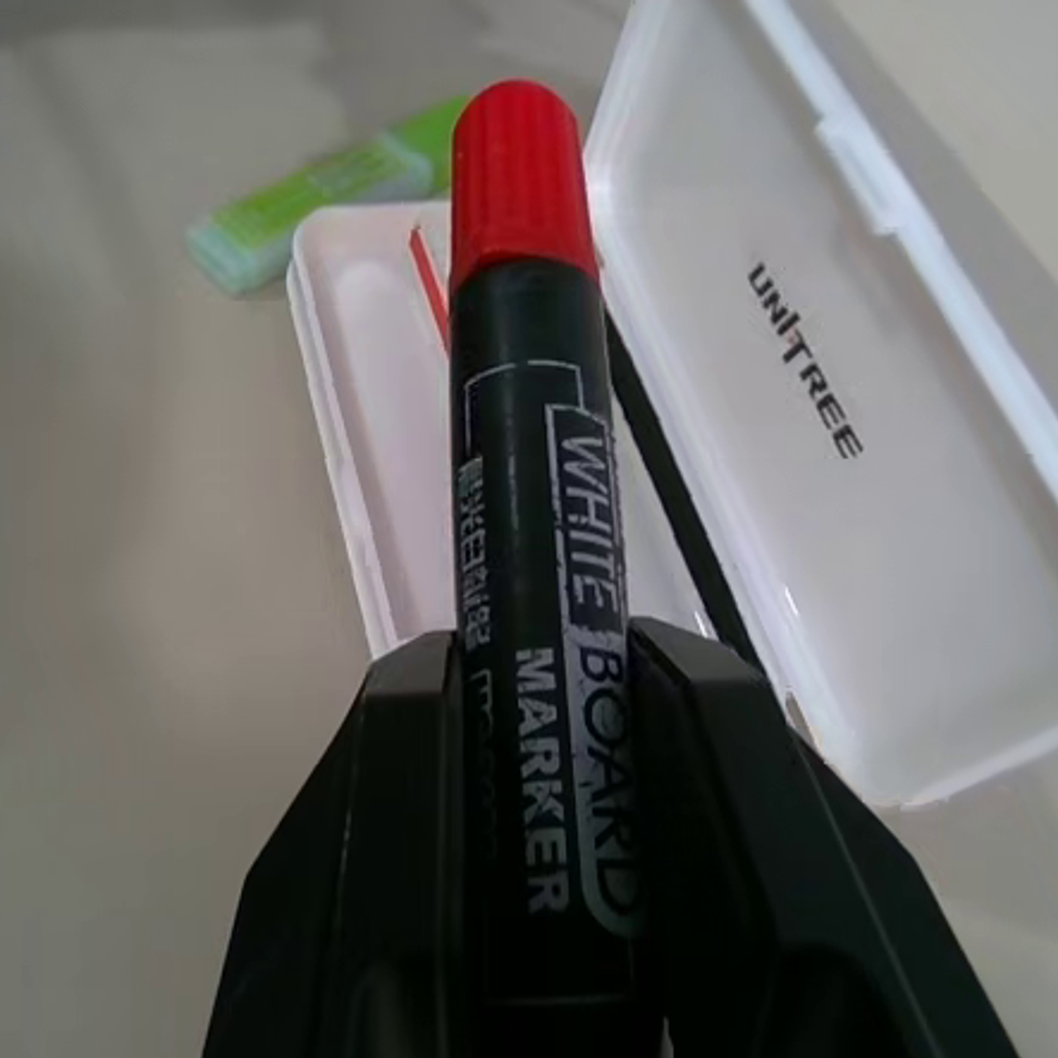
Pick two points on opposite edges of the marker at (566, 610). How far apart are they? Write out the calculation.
Physical size ≈ 1.6 cm
Opposite edges: (460, 618), (625, 607)
Apparent size = √((625 - 460)² + (618 - 607)²) = 165 px
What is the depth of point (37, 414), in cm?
24.6
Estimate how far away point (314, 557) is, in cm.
23.8
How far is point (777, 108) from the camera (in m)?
0.20
